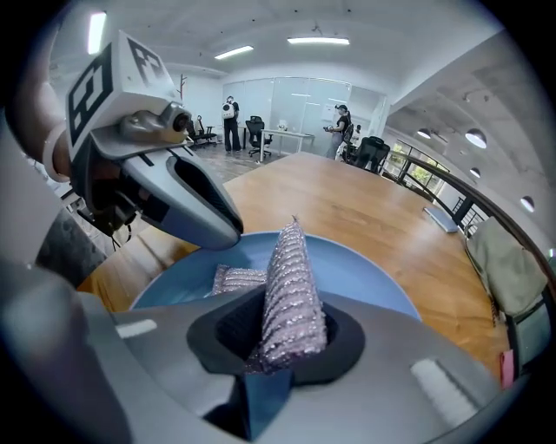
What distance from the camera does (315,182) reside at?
1.168 feet

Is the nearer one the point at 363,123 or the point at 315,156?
the point at 315,156

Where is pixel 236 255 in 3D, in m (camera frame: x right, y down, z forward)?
(-0.041, 0.033, 0.126)

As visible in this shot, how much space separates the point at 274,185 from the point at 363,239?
0.728 ft

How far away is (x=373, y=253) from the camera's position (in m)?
0.174

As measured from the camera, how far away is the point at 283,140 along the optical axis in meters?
3.330

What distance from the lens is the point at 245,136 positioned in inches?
144.17

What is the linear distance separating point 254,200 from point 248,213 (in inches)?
1.63

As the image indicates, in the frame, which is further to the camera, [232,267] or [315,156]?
[315,156]

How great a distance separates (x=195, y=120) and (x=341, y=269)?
5.403 metres

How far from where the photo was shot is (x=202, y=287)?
0.342 ft

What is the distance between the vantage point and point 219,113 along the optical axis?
335.1cm

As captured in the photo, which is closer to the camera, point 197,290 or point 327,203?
point 197,290

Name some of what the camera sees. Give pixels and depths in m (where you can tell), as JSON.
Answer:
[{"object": "scrubber", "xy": [288, 286]}, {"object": "plate", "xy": [364, 273], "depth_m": 0.118}]

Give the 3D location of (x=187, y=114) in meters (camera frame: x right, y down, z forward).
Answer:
(-0.085, -0.102, 0.087)

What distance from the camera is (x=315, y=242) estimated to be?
13.7 centimetres

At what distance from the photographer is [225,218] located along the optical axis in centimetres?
10.5

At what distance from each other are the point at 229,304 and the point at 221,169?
2.822 metres
